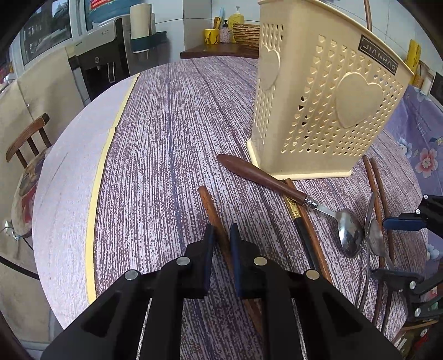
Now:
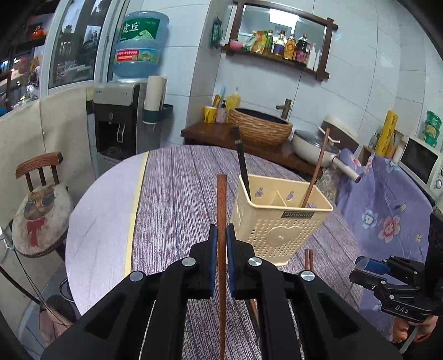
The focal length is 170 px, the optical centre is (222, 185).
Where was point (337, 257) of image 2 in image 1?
[399, 175]
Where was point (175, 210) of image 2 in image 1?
[171, 111]
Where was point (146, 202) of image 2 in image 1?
[131, 112]
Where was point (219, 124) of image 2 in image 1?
[225, 43]
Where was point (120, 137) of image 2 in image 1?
[111, 77]
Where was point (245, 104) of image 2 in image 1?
[250, 22]
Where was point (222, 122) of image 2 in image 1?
[227, 41]
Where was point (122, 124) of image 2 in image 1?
[111, 63]
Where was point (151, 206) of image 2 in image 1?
[137, 115]
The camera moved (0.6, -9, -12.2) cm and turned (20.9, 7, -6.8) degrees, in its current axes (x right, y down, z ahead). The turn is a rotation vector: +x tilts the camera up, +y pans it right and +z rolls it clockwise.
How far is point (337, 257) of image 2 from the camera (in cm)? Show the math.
Match in image 1: (399, 175)
Lens distortion: too large to triangulate
Depth ≈ 32.7 cm
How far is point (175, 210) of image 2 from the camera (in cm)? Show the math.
Match in image 1: (171, 111)
Lens distortion: too large to triangulate
Depth ≈ 36.8 cm
